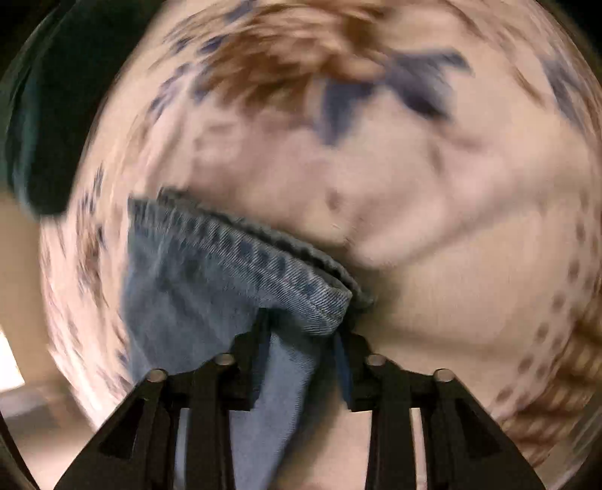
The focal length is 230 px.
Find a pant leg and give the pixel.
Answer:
(233, 271)

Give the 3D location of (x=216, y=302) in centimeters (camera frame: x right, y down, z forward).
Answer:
(-4.8, 2.7, 12.8)

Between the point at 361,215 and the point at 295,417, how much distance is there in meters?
0.11

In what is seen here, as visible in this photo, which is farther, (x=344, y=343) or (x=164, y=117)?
(x=164, y=117)

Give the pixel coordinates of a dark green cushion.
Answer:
(41, 113)

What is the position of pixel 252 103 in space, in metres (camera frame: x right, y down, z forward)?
(-0.029, -0.095, 0.120)

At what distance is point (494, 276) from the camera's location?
0.08 m

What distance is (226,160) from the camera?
13.1cm

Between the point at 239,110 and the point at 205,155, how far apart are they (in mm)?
38

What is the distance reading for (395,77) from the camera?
86 mm

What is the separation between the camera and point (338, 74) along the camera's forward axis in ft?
0.32

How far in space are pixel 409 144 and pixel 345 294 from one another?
0.07 metres

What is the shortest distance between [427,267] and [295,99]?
11.1 cm

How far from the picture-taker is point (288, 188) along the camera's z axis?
0.384 feet

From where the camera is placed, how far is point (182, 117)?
0.15m

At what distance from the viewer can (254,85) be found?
0.387 feet

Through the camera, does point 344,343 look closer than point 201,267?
Yes

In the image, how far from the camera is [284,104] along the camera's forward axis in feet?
0.37
